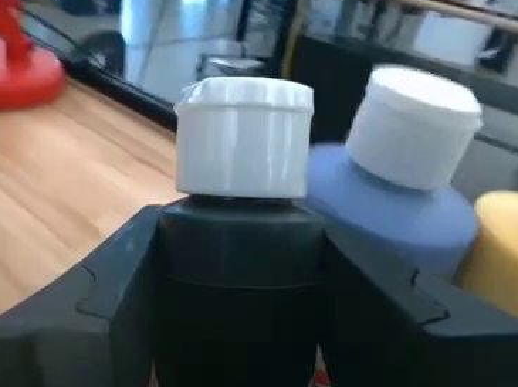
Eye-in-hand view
**Grasp planning: width of the white cap at (244, 115)?**
Approximately 24 millimetres.

**Distance of the white cap at (244, 115) from the lens?**
I'd estimate 81 millimetres.

